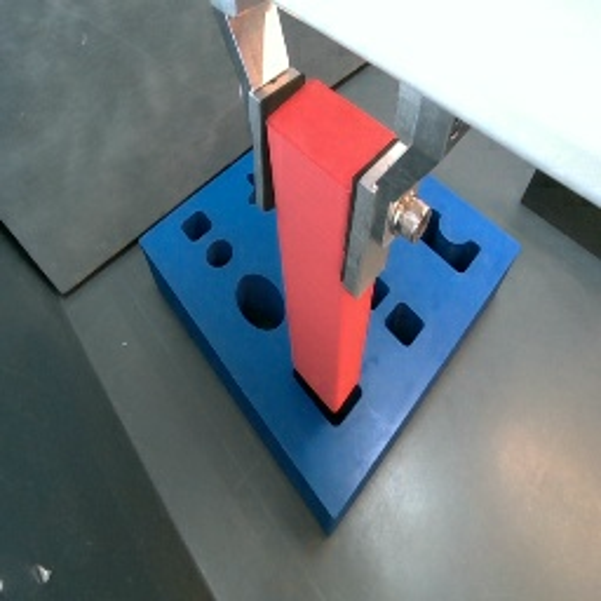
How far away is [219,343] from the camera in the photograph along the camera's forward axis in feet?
0.872

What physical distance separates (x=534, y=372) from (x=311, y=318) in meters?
0.229

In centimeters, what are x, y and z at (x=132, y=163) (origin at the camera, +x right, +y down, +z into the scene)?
(-16.0, -10.5, 36.4)

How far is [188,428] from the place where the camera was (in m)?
0.289

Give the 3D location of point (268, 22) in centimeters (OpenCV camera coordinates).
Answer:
(-0.9, -7.3, 12.7)

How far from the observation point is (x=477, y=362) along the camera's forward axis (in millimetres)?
309

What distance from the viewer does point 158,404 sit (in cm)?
29.8

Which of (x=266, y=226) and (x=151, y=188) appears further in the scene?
(x=151, y=188)

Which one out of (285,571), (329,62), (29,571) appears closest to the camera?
(29,571)

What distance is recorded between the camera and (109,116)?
0.351 meters

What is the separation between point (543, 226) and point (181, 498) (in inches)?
15.47

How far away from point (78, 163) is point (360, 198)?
1.066 feet

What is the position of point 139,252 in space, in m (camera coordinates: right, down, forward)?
(-0.155, -0.038, 0.370)

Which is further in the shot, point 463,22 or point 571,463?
point 571,463

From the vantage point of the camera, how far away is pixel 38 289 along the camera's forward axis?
32.5 cm

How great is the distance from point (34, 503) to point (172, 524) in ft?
0.350

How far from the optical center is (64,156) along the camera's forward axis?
1.098 feet

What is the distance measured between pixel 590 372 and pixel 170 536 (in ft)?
1.127

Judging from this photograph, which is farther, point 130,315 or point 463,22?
point 130,315

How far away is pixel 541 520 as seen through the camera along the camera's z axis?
25.5cm

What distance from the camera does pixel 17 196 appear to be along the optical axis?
32.0 cm

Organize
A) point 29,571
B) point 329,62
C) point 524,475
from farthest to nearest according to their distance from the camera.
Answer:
point 329,62
point 524,475
point 29,571

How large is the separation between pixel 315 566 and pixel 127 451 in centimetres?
15.0
